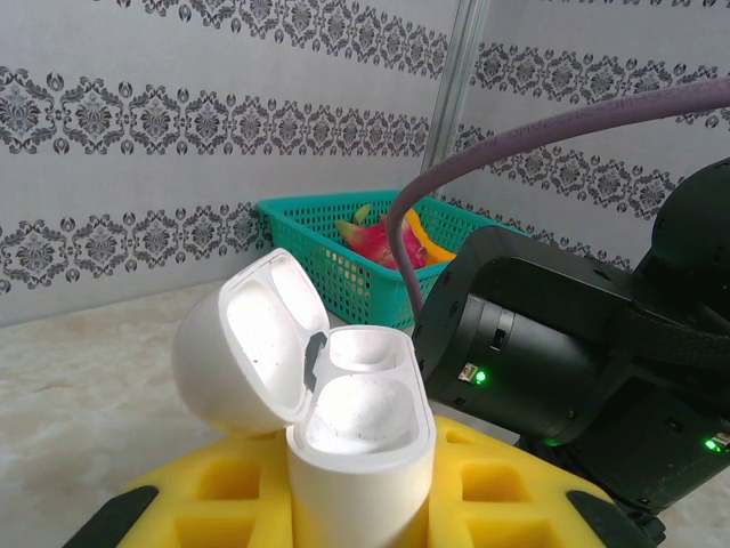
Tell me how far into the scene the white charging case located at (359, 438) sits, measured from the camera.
0.064m
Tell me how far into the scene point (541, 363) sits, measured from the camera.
0.150m
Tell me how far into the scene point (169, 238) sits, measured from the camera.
0.531m
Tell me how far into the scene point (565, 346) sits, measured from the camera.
0.152m
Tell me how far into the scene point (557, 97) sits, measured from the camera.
0.692m
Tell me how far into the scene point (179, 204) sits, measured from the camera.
0.524m
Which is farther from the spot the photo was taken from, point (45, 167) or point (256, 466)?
Point (45, 167)
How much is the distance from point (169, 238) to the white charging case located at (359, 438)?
0.522m
